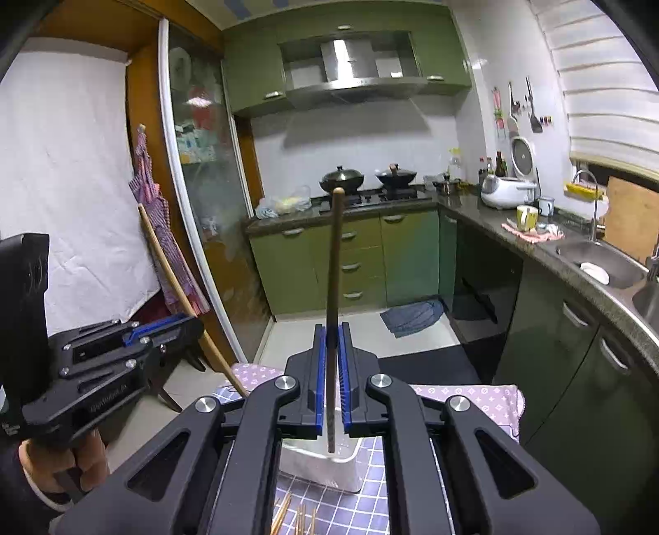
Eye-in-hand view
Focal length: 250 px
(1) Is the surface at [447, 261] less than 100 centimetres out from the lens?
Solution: No
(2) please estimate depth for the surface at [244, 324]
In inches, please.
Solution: Close to 58.8 inches.
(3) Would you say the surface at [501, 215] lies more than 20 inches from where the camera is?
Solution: Yes
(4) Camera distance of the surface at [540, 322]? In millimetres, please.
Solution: Somewhere near 600 millimetres.
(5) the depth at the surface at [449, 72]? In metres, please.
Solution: It's roughly 1.214 metres from the lens.
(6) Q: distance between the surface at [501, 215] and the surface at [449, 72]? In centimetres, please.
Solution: I get 115.5 centimetres.
